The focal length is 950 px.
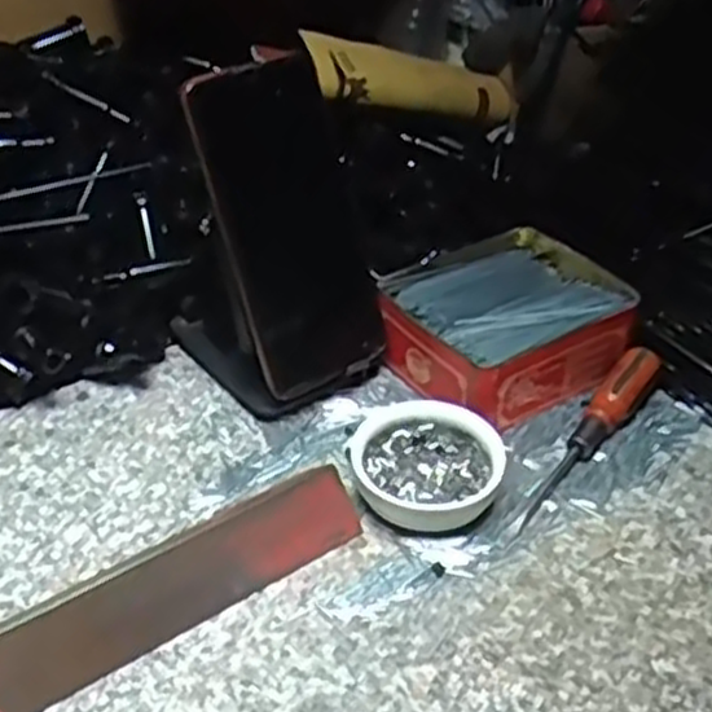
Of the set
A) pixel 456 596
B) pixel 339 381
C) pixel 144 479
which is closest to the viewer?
pixel 456 596

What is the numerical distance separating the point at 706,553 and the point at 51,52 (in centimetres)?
52.2

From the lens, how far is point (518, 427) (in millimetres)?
508

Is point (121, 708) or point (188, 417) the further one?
point (188, 417)

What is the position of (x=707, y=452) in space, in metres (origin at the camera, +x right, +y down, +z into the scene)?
(0.183, 0.050, 0.501)

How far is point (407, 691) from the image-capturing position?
15.11 inches

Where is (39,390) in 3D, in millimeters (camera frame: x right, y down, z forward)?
(-180, 19, 533)

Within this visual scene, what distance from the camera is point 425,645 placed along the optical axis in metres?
0.40

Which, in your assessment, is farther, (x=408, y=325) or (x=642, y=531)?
(x=408, y=325)

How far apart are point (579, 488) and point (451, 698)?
5.49 inches

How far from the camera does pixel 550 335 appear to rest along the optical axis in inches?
20.73

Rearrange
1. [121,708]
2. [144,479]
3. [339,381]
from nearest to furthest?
[121,708] < [144,479] < [339,381]

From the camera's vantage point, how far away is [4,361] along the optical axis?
1.693 feet

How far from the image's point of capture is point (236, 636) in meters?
0.40

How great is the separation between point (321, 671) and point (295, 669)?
0.01 m

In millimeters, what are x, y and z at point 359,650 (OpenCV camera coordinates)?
(1, 124, 399)

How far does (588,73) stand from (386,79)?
15.6 centimetres

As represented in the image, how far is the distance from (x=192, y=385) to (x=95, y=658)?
18.9 cm

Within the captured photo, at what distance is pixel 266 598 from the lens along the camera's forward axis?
1.375ft

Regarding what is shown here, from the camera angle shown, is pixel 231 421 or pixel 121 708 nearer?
pixel 121 708

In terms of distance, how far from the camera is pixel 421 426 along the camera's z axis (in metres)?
0.49

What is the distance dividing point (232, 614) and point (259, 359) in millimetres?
139

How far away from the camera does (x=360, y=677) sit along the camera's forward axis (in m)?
0.39
